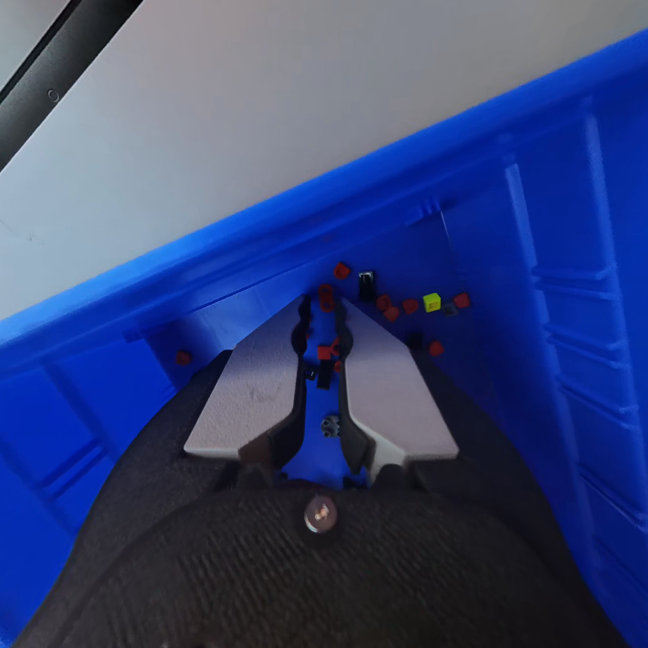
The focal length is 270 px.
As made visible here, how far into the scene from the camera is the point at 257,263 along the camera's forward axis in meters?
0.08

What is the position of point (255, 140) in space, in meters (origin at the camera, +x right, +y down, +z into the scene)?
(-0.034, -0.093, 0.137)

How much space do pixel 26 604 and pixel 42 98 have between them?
21.1 cm

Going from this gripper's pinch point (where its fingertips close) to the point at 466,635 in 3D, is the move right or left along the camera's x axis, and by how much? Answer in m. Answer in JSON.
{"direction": "right", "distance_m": 0.020}

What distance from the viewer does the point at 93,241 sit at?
0.495 feet

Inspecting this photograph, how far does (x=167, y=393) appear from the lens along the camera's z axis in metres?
0.16

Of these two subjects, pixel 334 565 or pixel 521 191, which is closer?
pixel 334 565

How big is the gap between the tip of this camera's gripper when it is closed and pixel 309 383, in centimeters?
5.5

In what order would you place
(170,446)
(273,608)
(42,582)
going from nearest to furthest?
(273,608), (170,446), (42,582)

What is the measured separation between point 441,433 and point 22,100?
23.5cm

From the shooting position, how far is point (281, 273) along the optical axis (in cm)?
15.0

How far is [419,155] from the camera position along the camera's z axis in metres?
0.05

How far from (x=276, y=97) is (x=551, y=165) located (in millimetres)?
122

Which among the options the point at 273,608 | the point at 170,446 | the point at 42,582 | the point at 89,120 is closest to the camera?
the point at 273,608

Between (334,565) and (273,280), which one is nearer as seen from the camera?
(334,565)

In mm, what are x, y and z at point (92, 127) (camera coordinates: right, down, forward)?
(-116, -99, 137)

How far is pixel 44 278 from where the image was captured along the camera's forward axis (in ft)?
0.51

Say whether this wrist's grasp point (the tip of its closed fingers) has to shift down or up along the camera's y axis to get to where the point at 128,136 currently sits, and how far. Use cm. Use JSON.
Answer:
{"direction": "up", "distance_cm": 8.0}

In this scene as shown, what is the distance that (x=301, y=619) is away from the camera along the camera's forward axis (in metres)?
0.04

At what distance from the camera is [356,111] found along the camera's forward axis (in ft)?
0.44

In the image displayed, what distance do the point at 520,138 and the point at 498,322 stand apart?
0.304 ft

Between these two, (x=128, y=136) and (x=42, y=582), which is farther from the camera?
(x=128, y=136)

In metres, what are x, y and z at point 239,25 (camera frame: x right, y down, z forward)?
(-0.039, -0.137, 0.125)

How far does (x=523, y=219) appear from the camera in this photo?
96 millimetres

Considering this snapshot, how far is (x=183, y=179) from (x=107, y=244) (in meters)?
0.06

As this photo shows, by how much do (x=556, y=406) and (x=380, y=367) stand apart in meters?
0.09

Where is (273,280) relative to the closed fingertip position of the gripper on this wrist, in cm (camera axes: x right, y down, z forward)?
(-2.8, -0.9, 0.1)
